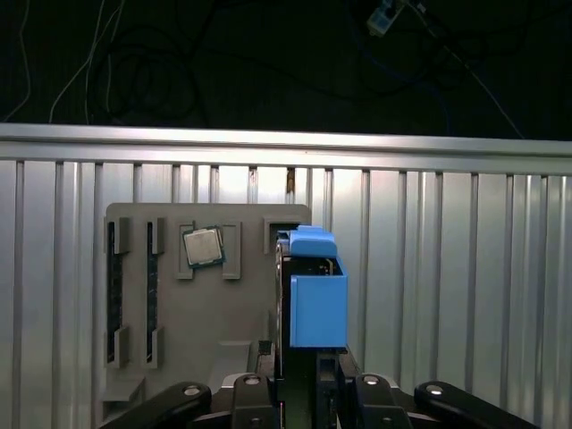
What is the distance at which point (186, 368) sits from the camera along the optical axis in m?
0.365

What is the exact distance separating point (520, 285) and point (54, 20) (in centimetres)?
152.1

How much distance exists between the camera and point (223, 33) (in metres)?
1.174

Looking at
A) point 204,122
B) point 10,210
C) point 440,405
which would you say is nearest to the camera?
point 440,405

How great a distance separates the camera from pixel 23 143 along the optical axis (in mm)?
363

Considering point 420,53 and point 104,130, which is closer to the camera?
point 104,130

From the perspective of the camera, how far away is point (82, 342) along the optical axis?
0.366 m

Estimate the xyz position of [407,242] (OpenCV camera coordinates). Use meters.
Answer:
(0.130, 0.025, 0.380)

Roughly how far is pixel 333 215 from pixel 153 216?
0.182 m

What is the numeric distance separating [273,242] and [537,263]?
29.3 cm

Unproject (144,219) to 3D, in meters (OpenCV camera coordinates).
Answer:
(-0.135, 0.000, 0.337)

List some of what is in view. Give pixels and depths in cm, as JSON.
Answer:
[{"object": "grey holder", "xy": [206, 313], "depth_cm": 36.4}, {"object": "disk", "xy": [319, 299], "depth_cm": 12.1}, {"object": "square processor chip", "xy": [204, 248], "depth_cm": 35.0}, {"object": "ribbed metal table", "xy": [447, 296], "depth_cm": 38.1}]

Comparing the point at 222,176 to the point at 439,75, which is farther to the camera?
the point at 439,75

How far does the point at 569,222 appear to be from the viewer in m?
0.387

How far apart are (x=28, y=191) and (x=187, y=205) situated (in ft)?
0.546

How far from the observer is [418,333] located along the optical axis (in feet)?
1.248

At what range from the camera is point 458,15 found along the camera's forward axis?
121.0 cm

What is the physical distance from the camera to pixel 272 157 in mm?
374
